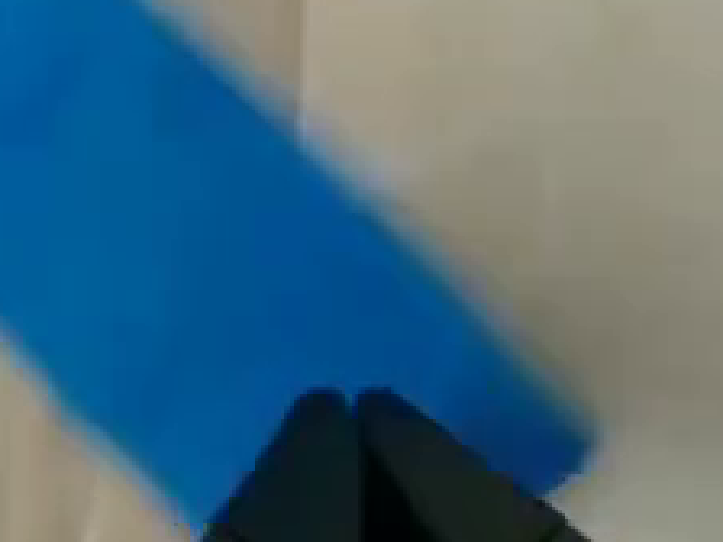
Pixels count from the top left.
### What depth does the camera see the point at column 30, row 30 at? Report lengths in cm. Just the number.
12.9

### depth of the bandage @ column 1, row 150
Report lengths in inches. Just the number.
5.3

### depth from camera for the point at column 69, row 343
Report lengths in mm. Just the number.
138

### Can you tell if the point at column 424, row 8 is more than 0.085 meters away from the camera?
yes

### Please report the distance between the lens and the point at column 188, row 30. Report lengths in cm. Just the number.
12.1

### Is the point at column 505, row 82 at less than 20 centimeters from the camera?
yes

